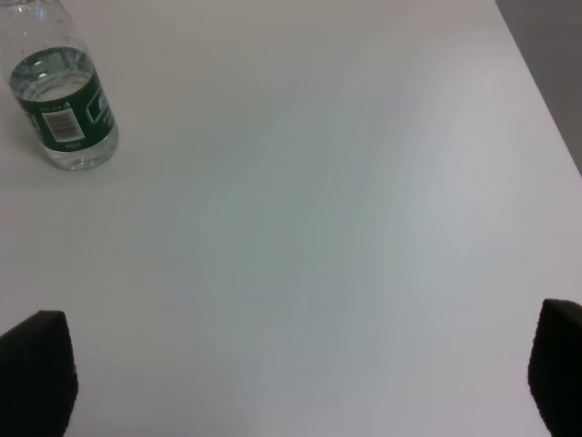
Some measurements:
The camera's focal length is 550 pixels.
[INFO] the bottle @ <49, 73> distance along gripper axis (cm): 28
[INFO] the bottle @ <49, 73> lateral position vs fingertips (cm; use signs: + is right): -16
